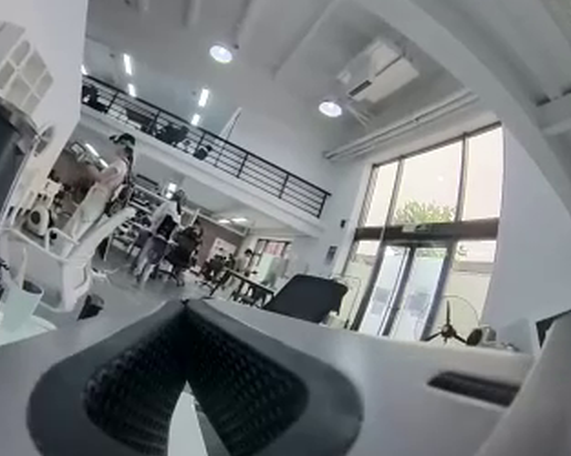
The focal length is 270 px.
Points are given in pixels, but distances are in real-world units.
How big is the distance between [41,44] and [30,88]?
0.522 m

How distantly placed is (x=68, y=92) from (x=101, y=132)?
8.118 ft

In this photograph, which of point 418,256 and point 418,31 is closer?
point 418,31

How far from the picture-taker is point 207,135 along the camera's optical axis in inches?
242.95

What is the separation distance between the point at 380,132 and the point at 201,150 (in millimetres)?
3990

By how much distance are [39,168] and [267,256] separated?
5.178 m

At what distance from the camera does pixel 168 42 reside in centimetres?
527.0

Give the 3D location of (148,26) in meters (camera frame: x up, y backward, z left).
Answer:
(4.958, -5.003, 3.063)

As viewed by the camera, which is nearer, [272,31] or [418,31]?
[418,31]

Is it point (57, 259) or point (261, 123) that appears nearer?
point (57, 259)

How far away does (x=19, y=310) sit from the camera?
0.445 metres

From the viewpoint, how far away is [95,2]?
4075 millimetres

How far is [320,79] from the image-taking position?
6074mm

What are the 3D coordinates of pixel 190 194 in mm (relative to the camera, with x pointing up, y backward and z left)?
(768, -6292, 2221)

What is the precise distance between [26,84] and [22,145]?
1798mm

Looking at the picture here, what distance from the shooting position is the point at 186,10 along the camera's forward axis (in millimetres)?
4823

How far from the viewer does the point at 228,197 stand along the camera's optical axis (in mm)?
6386

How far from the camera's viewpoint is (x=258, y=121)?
6493 mm

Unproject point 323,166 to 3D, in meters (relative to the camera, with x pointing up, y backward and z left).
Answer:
(1.519, -7.185, -1.011)

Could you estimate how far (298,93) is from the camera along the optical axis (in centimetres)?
666.9

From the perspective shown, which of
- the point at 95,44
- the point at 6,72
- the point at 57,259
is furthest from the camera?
the point at 95,44

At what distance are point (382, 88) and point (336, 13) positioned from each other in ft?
5.620

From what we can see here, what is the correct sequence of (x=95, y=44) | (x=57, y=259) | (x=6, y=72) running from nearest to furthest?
(x=57, y=259) < (x=6, y=72) < (x=95, y=44)
